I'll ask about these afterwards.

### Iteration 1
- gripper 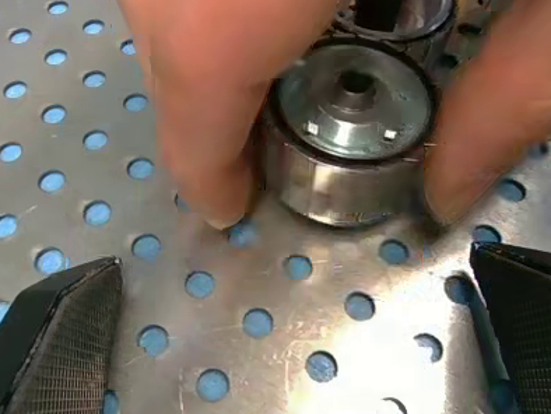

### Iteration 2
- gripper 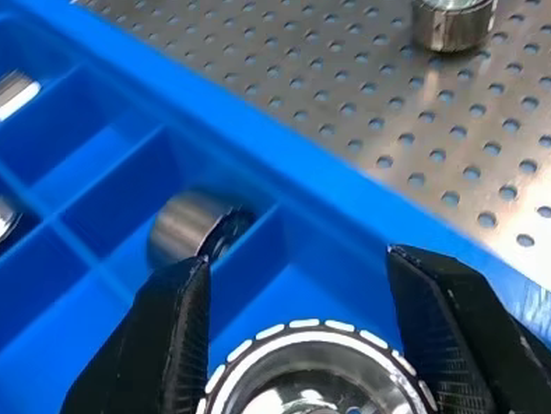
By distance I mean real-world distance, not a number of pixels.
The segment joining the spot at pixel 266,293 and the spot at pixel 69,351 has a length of 75 mm.
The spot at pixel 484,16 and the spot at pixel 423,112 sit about 62 mm from each other.
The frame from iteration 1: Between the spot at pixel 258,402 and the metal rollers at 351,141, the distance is 53 mm.
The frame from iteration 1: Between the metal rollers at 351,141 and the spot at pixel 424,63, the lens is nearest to the metal rollers at 351,141.
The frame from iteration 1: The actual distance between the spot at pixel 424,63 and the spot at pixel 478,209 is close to 39 mm.
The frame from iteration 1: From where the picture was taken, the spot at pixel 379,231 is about 127 mm away.
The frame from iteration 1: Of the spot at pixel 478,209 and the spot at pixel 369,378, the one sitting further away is the spot at pixel 478,209.
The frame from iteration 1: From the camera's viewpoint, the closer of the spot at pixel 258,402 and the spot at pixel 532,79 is the spot at pixel 532,79.
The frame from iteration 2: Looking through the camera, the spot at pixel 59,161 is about 247 mm away.
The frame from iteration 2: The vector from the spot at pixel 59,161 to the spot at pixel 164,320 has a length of 190 mm.
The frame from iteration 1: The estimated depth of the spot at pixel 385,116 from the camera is 110 mm.
